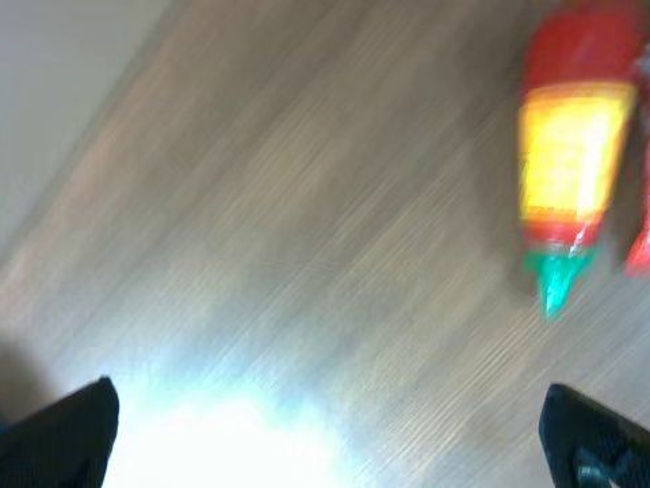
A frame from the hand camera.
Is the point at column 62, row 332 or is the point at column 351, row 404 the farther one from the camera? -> the point at column 62, row 332
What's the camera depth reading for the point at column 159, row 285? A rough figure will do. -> 37 cm
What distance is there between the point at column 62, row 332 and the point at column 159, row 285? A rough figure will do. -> 10 cm
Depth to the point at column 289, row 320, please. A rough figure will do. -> 34 cm
